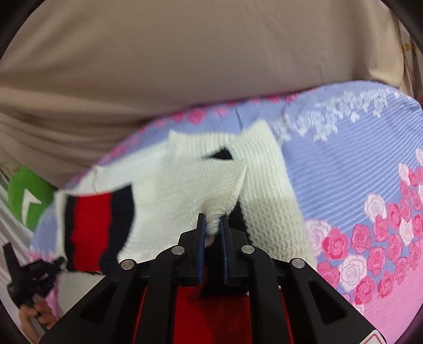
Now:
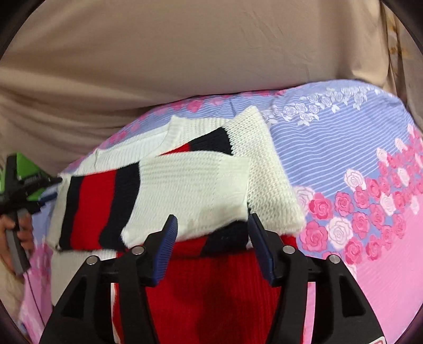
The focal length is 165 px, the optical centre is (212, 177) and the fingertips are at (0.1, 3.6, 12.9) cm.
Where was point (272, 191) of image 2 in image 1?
[280, 227]
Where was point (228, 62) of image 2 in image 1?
[231, 65]
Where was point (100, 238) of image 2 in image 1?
[101, 262]
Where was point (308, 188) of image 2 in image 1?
[324, 223]
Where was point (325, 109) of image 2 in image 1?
[344, 119]
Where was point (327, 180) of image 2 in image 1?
[346, 211]
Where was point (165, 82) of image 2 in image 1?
[161, 92]
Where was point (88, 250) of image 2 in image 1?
[90, 273]
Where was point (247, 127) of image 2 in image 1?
[255, 147]
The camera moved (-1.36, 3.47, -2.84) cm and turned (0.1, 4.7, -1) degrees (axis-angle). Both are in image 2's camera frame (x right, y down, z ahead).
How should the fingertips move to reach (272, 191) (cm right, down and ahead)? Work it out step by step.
Match in image 1: (280, 227)
Lens distortion: too large to triangulate
Depth by eye ≈ 15.7 cm
Right of the camera ≈ 6.0 cm
Down from the camera ≈ 1.4 cm
From the fingertips = (right, down, depth) - fingertips = (6.0, 1.4, 15.7) - (0.1, 3.6, 12.9) = (5.9, -2.2, 2.8) cm
Would closing now pinch that exact spot? no
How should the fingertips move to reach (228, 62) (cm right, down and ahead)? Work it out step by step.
Match in image 1: (231, 65)
Lens distortion: too large to triangulate
Depth by eye ≈ 24.1 cm
Right of the camera ≈ 2.8 cm
Down from the camera ≈ -20.6 cm
From the fingertips = (right, down, depth) - fingertips = (2.8, -20.6, 24.1) - (0.1, 3.6, 12.9) = (2.7, -24.2, 11.2) cm
Would closing now pinch that exact spot? no
